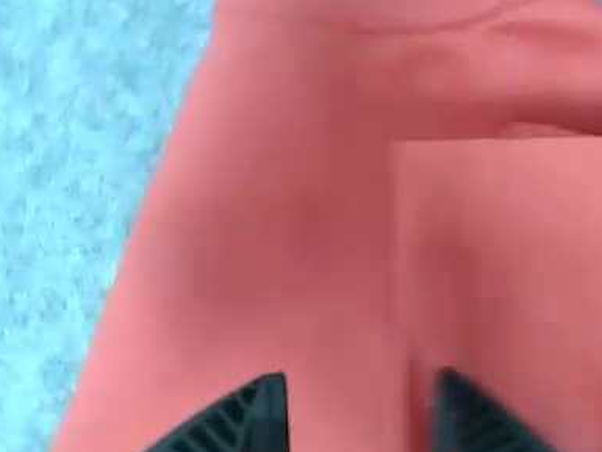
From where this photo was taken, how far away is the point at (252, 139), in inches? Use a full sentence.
The distance from the camera to the point at (252, 139) is 7.2 inches.
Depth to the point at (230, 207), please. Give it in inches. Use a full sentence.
The depth at the point at (230, 207) is 7.3 inches.
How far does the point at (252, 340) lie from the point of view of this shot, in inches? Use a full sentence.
The camera is separated from the point at (252, 340) by 7.0 inches.
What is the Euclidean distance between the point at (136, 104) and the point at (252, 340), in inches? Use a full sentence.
The estimated distance from the point at (252, 340) to the point at (136, 104) is 2.9 inches.
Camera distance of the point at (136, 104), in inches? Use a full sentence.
The photo places the point at (136, 104) at a depth of 7.8 inches.
